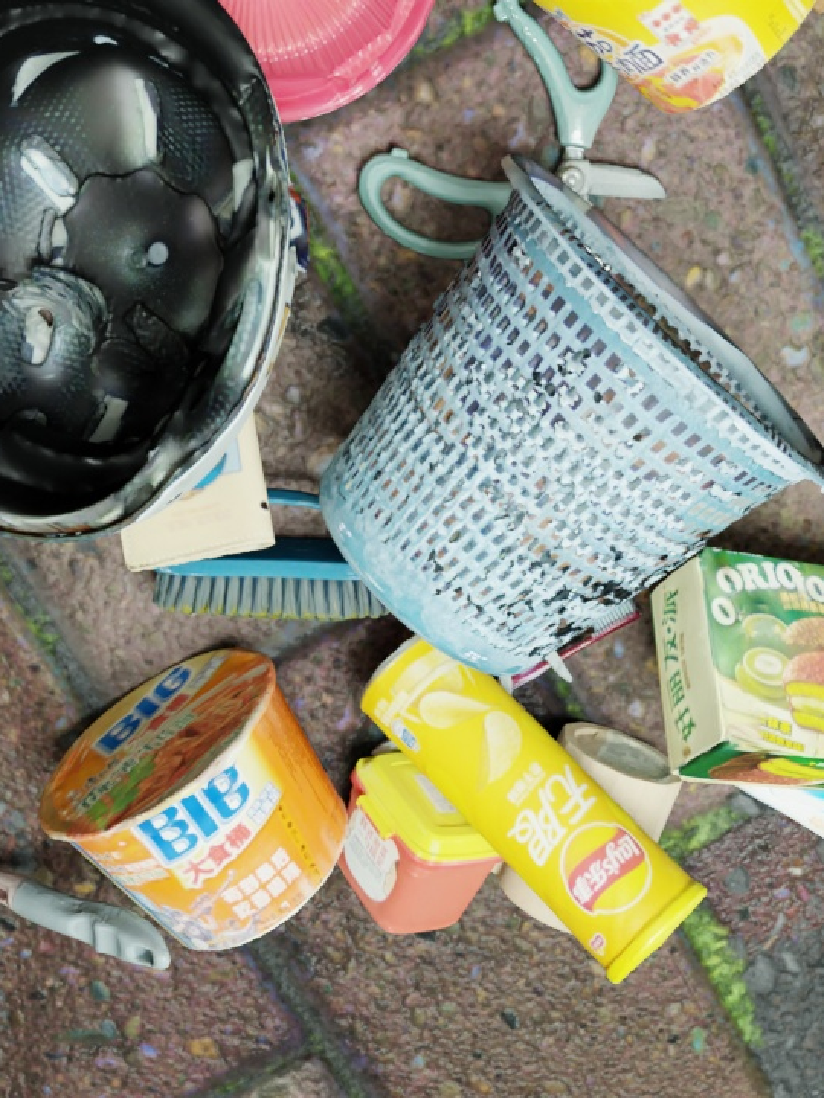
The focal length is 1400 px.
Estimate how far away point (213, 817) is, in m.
0.736
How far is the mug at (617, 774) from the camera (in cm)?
85.5
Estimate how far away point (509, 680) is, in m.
0.845
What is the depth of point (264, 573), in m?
0.765
